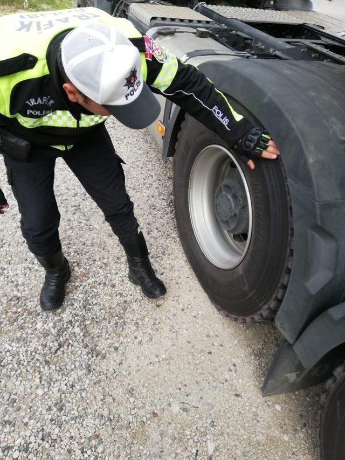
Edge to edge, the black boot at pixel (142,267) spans 0.10 meters.
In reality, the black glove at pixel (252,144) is 0.08 meters wide.
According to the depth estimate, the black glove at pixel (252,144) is 1.51 meters from the camera.
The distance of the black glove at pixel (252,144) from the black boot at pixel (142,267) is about 0.85 meters.
